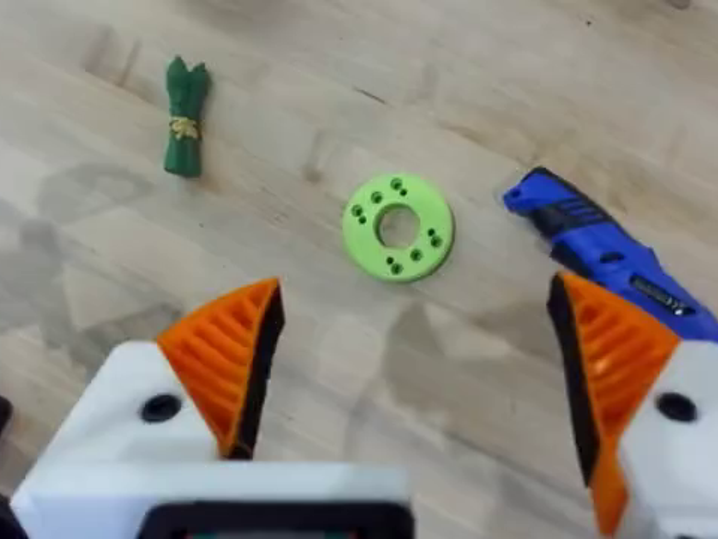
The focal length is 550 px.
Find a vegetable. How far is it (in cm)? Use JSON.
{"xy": [184, 117], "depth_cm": 46.7}
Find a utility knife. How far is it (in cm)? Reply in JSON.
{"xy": [591, 247], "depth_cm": 40.4}
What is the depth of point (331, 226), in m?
0.464
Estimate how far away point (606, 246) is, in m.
0.403
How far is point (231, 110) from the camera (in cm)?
48.2
